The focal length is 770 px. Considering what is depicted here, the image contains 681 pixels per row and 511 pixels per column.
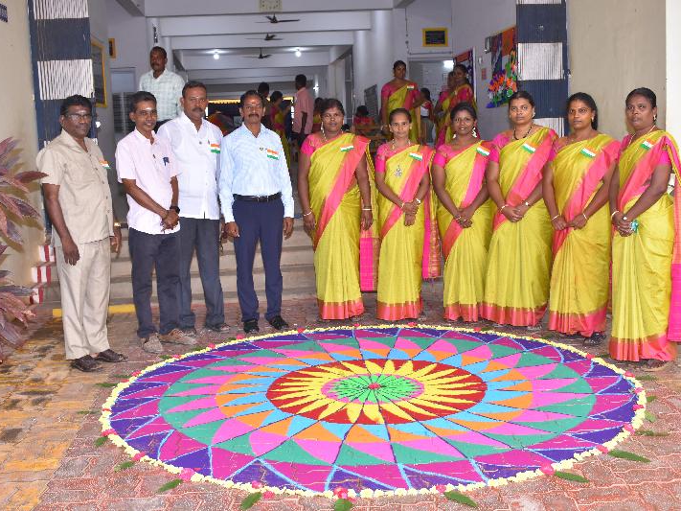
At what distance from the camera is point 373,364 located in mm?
4675

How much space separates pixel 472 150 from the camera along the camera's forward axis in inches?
216

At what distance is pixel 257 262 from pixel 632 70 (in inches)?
146

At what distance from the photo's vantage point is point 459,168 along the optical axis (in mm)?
5512

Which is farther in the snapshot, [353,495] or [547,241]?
[547,241]

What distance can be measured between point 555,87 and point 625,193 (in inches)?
113

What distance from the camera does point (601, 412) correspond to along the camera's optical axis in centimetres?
380

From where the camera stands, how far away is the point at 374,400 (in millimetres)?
4054

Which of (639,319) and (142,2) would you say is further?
(142,2)

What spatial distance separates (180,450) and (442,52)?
10.9 metres

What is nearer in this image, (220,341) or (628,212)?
(628,212)

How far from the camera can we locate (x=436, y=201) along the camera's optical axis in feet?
19.2

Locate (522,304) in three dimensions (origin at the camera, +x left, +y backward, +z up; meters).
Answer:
(-1.27, -5.38, -0.34)

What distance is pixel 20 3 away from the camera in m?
6.82

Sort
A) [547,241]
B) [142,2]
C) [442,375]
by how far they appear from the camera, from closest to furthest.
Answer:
[442,375]
[547,241]
[142,2]

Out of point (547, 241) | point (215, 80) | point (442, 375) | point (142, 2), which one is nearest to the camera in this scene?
point (442, 375)

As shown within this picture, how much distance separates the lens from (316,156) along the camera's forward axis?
18.6ft

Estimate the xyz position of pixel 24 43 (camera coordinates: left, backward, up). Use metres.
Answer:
(2.82, -6.88, 1.89)

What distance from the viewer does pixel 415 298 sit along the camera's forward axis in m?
5.73

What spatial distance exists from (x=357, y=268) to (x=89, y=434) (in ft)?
8.37

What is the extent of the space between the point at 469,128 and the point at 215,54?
17730mm

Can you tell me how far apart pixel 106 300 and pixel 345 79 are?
16.0 meters

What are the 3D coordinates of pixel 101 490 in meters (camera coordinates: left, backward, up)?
(0.98, -3.16, -0.96)
